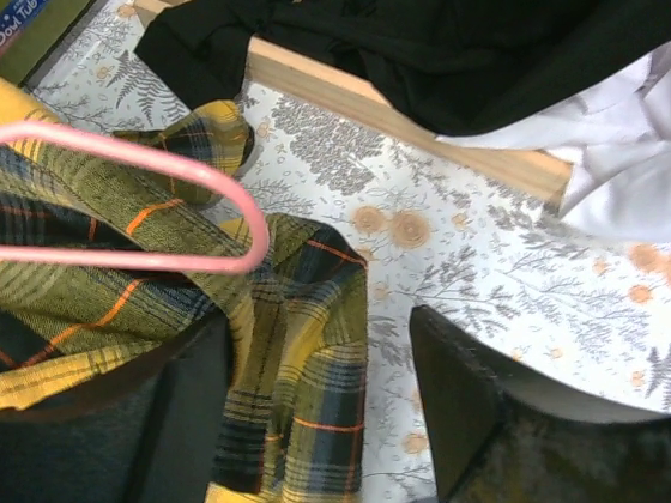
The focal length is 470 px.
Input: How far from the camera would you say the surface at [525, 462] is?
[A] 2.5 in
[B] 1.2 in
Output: A
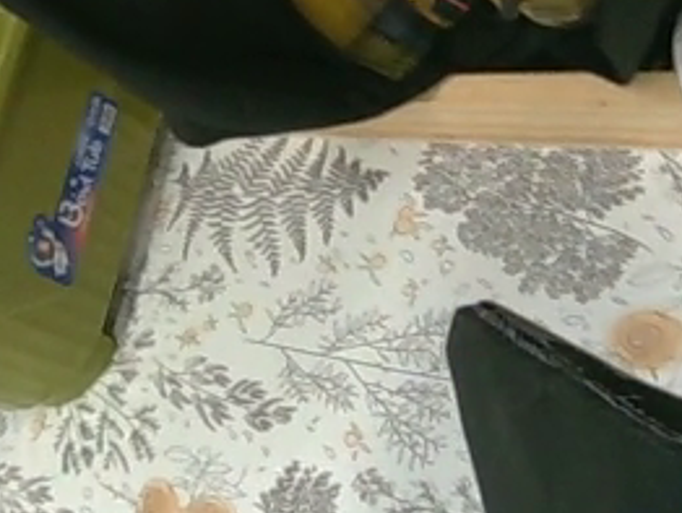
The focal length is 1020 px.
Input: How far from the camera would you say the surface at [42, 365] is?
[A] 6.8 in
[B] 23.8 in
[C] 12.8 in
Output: B
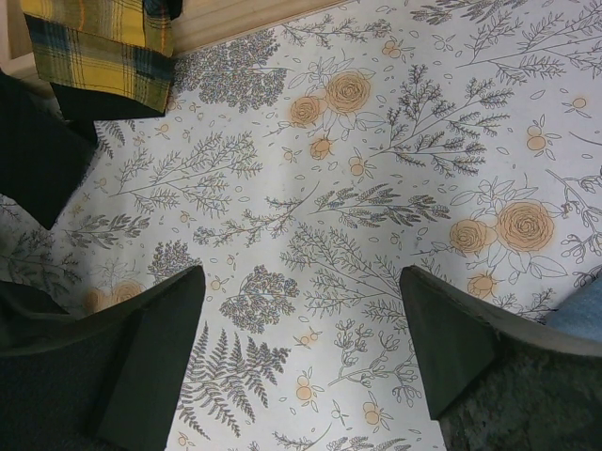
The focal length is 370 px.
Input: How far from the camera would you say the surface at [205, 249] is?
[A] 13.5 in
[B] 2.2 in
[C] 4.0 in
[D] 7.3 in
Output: A
